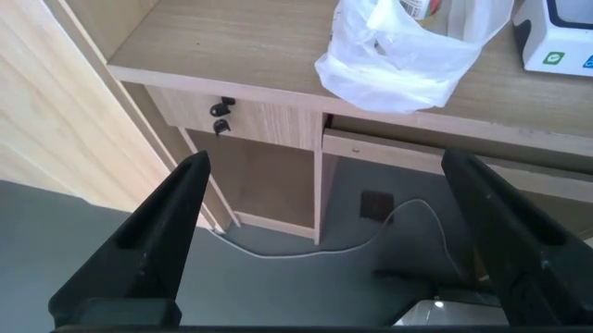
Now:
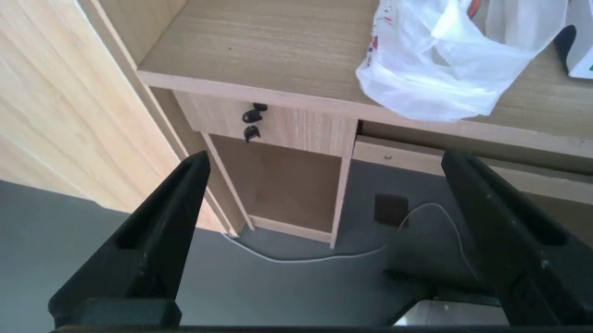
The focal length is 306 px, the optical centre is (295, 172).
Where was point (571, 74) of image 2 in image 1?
[526, 67]
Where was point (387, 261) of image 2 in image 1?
[371, 256]
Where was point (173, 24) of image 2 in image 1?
[145, 20]
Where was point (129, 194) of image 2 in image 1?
[113, 190]
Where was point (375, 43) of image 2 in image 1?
[331, 37]
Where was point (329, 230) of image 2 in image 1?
[312, 226]
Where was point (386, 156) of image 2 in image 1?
[354, 149]
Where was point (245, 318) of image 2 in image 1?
[229, 313]
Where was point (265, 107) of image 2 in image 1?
[233, 101]
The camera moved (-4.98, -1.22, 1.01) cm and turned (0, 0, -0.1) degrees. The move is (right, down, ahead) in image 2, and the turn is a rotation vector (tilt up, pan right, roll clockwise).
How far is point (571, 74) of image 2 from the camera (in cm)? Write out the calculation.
Same point in image 1: (526, 67)
Lens distortion: small
With the camera's turn undone = (526, 67) rotated by (0, 0, 0.1) degrees = (526, 67)
Shift in x = 526 - 571 = -45 px
Pixels from centre = 526 - 295 = 231 px
Depth = (focal length * move right - pixels from centre * move ahead) / shift = (306 * (-4.98) - 231 * 1.01) / (-45) = (-1523.88 - 233.31) / (-45) = -1757.19 / (-45) = 39.0 cm
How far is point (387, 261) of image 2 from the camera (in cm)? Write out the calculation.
Same point in image 1: (371, 256)
Lens distortion: small
With the camera's turn undone = (371, 256) rotated by (0, 0, 0.1) degrees = (371, 256)
Shift in x = 371 - 387 = -16 px
Pixels from centre = 371 - 295 = 76 px
Depth = (focal length * move right - pixels from centre * move ahead) / shift = (306 * (-4.98) - 76 * 1.01) / (-16) = (-1523.88 - 76.76) / (-16) = -1600.64 / (-16) = 100.0 cm
